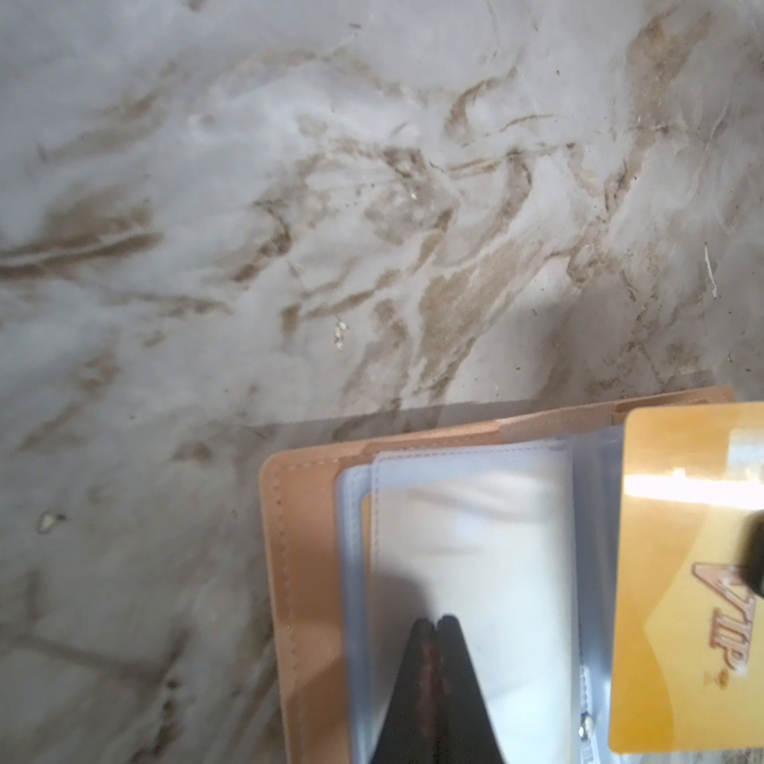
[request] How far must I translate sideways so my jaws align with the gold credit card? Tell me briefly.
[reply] Roughly 0.072 meters to the right.
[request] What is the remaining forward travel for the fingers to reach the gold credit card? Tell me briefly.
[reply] Estimated 0.005 meters.
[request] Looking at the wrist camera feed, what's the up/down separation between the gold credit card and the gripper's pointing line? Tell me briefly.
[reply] Estimate: 0.015 meters down.
